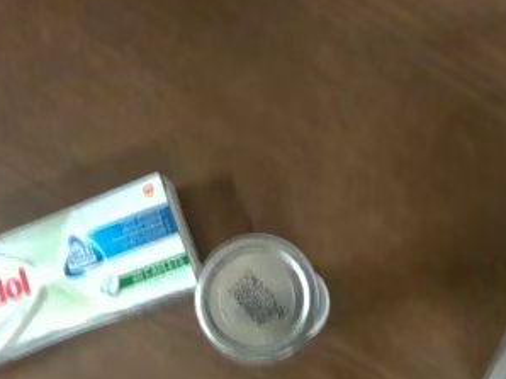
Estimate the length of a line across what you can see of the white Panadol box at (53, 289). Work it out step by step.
Physical span ~ 5.0 cm
Edges: (29, 225), (71, 334)
Span in the image = sqrt((71 - 29)**2 + (334 - 225)**2) = 117 px
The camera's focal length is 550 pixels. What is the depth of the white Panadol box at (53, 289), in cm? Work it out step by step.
Depth = focal length * physical span / span in the image = 550 * 5.0 / 117 = 23.5 cm
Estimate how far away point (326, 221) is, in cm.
26.0
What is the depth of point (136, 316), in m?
0.257
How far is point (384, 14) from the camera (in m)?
0.273
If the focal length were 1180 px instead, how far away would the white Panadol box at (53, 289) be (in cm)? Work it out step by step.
Depth = focal length * physical span / span in the image = 1180 * 5.0 / 117 = 50.4 cm
